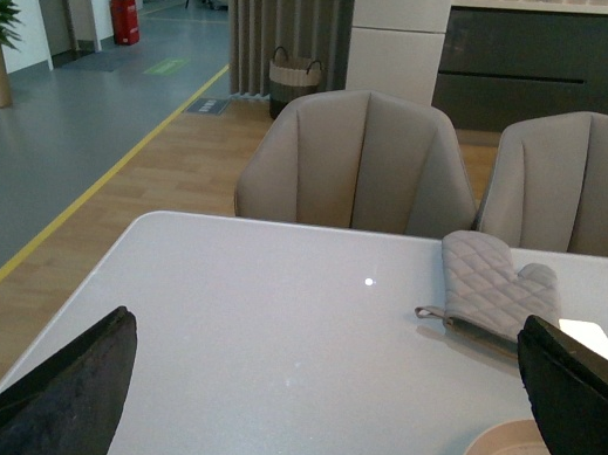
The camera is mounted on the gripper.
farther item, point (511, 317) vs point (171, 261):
Point (171, 261)
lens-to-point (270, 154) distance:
88.6 cm
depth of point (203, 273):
70.8 cm
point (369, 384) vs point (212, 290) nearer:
Point (369, 384)
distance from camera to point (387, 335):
60.8 cm
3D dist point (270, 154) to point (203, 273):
28.8 cm
